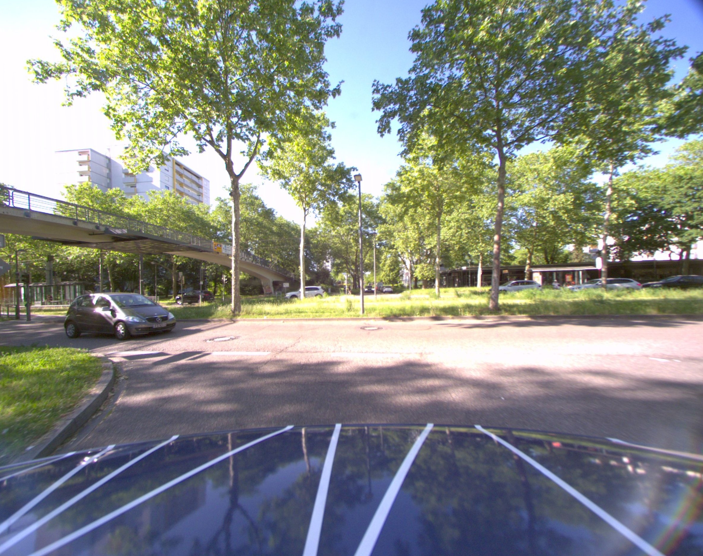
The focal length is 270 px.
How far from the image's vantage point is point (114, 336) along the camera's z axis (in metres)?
8.49

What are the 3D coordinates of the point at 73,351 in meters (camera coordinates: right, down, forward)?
(-8.48, 2.22, 7.76)

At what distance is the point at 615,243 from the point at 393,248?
31161 millimetres

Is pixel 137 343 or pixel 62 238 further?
pixel 62 238

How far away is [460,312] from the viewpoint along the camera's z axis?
12233 mm

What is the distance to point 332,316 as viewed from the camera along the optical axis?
12.7 meters

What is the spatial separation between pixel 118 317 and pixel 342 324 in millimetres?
7879

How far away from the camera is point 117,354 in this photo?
7.21m

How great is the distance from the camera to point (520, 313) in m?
11.6

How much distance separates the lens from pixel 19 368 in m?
5.29

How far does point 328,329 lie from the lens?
10137 millimetres

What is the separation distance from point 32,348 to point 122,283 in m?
58.3

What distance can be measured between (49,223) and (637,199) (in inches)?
2350

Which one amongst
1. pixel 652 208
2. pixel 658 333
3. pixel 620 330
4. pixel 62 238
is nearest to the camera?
pixel 658 333

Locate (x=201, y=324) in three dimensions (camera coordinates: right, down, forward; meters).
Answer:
(-7.19, 2.20, 12.52)

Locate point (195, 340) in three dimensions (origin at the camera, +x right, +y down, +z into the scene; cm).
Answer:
(-533, 211, 887)

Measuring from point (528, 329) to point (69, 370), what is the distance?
483 inches

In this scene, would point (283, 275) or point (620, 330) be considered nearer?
point (620, 330)

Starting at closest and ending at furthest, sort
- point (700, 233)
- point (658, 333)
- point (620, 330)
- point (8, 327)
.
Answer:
point (658, 333) → point (620, 330) → point (8, 327) → point (700, 233)

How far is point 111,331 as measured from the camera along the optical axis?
8604 mm

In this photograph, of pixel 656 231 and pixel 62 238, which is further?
pixel 656 231

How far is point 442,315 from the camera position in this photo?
11943 millimetres

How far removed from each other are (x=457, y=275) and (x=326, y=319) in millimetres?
51017
